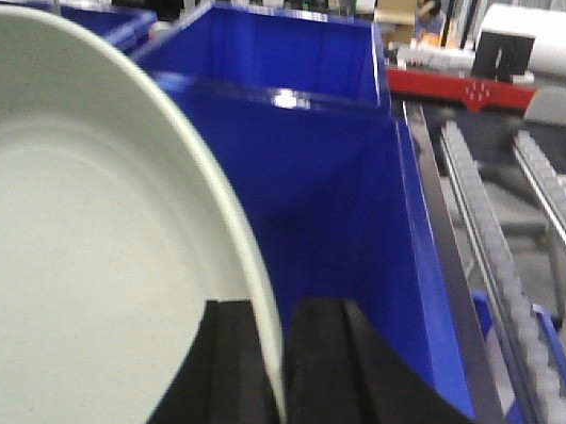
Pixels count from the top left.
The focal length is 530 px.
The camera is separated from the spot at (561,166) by 42 inches.
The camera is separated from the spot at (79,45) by 6 inches.
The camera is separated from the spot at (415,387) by 3 inches.
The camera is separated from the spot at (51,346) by 7 inches.
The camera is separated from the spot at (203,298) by 6 inches.
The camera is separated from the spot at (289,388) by 4 inches.
